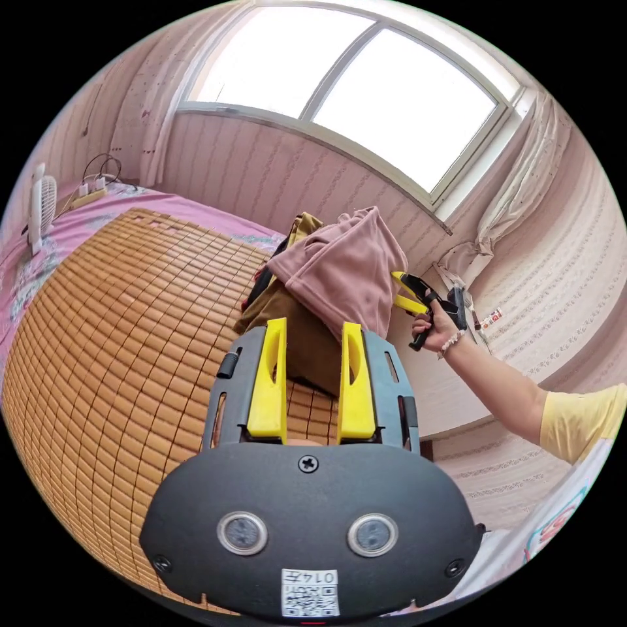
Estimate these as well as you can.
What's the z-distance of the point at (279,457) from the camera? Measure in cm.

Around 4.7 cm.

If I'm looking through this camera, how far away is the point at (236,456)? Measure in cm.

Around 4.5 cm.

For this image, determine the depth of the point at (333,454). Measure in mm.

Around 48 mm.

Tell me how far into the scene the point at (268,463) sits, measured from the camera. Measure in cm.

Around 4.5 cm.

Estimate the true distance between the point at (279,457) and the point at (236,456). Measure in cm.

Around 1.4 cm.

